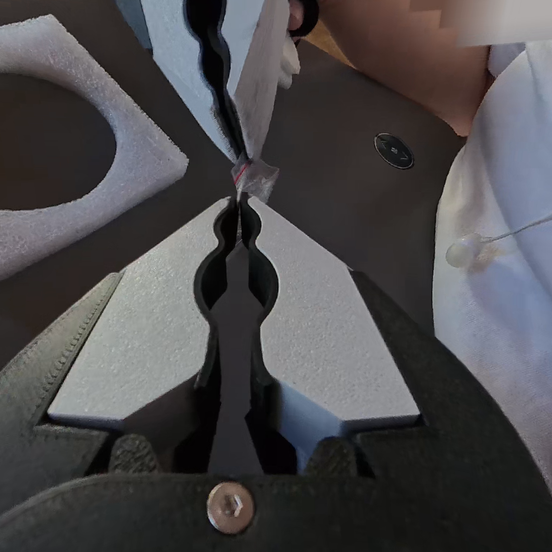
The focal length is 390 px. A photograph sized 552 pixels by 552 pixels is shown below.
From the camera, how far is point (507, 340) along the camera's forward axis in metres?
0.19

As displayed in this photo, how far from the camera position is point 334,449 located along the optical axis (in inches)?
2.50

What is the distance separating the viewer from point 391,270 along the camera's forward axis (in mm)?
240

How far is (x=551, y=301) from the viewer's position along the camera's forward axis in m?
0.19

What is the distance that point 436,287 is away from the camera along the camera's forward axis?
9.53 inches

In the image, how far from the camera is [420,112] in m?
0.34

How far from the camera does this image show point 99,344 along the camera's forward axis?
0.08 metres

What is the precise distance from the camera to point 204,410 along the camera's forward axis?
0.08 m

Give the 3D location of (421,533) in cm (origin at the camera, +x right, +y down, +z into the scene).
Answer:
(1.7, 3.1, 5.3)

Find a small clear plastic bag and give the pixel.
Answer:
[256, 175]
